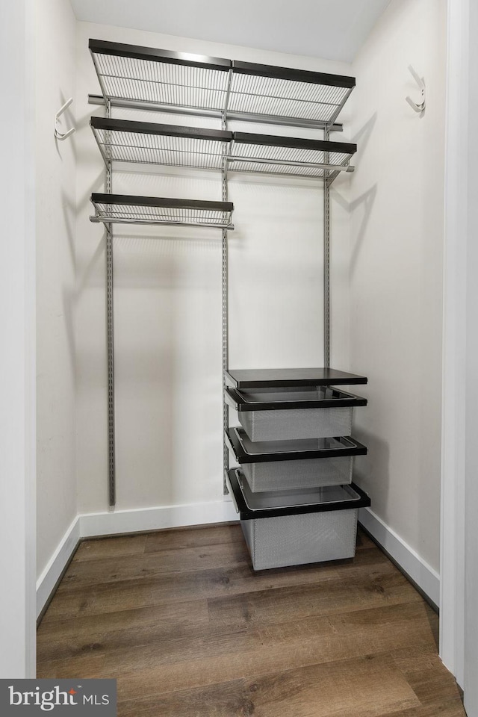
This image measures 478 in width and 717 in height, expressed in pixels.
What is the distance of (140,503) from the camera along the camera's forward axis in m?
1.62

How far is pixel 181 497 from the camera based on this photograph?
165 cm

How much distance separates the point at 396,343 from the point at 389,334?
0.06 metres

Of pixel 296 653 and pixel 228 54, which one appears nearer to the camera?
pixel 296 653

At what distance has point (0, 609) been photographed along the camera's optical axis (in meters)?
0.77

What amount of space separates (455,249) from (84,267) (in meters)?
1.47

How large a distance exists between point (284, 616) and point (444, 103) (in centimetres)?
181

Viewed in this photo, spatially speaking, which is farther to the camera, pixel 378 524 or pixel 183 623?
pixel 378 524

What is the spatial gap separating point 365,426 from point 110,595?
1296 mm

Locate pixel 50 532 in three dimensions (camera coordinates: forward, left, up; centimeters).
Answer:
(123, 71, -65)

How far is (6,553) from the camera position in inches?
30.6

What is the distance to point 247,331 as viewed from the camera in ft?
5.52

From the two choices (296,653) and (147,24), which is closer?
(296,653)

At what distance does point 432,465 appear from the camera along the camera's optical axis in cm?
119

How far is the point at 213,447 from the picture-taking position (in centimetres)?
167

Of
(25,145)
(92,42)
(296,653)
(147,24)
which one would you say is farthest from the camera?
(147,24)

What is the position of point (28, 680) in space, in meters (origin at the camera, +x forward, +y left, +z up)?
(0.77, 0.49, -0.75)

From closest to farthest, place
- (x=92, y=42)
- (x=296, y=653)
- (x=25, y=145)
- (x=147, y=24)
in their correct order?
1. (x=25, y=145)
2. (x=296, y=653)
3. (x=92, y=42)
4. (x=147, y=24)

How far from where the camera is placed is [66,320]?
1.41 meters

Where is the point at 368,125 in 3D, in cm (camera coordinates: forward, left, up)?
(155, -61, 110)

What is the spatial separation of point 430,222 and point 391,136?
0.50 m

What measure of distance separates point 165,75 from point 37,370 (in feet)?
4.60

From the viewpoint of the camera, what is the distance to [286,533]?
1315mm
